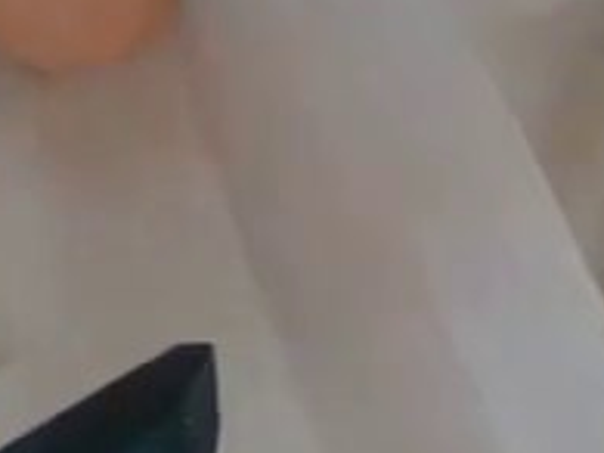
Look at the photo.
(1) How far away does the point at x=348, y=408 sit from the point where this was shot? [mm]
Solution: Maybe 277 mm.
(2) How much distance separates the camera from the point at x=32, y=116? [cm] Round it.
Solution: 32 cm or so.
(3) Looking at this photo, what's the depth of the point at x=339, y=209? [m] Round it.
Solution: That's 0.30 m.
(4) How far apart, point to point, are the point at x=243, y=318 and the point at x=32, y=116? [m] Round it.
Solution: Estimated: 0.09 m.
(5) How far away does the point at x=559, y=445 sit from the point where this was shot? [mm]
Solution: Roughly 270 mm from the viewpoint.
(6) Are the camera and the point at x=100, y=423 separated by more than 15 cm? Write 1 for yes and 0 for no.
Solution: 0
